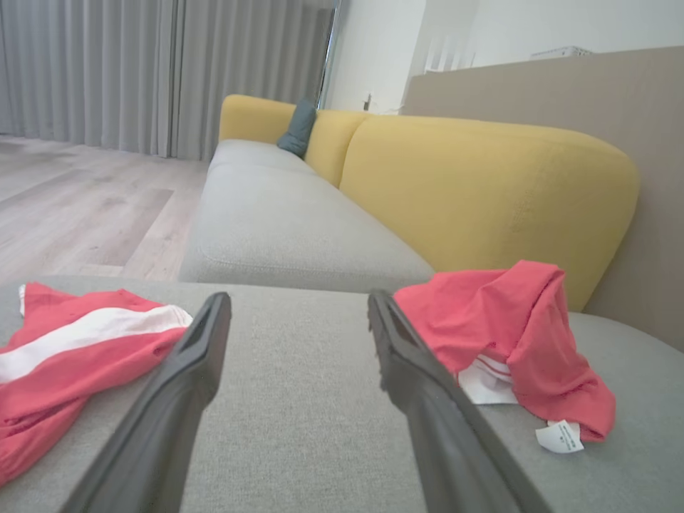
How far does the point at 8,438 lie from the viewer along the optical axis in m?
0.176

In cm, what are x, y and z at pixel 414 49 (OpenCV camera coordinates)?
(35.7, -103.8, 182.7)

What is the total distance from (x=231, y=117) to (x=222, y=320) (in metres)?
2.891

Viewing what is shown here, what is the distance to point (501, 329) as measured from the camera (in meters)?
0.353

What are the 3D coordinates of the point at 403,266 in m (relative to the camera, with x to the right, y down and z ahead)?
(0.130, 0.023, 0.774)

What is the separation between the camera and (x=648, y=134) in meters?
0.812

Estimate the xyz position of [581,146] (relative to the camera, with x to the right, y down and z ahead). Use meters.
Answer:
(0.448, -0.207, 0.709)

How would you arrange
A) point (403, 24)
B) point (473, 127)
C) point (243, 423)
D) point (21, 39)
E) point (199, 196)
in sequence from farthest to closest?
1. point (21, 39)
2. point (199, 196)
3. point (403, 24)
4. point (473, 127)
5. point (243, 423)

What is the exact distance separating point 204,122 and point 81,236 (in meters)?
2.449

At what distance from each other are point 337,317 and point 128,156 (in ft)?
11.147

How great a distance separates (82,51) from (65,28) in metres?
0.215

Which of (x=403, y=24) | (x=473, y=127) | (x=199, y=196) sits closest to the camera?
(x=473, y=127)

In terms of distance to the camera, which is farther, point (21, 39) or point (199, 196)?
point (21, 39)

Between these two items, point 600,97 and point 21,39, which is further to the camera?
point 21,39

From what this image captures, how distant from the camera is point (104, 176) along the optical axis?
7.225 ft

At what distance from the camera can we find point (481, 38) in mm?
1800

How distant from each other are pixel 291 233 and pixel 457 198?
40.0 centimetres

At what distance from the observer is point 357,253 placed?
29.78 inches

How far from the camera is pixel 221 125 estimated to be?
269.5 cm

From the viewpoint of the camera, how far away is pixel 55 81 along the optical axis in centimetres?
284.6

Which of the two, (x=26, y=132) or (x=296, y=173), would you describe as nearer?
(x=296, y=173)

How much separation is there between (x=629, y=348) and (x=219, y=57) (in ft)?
12.154

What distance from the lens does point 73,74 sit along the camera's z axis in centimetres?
287.3
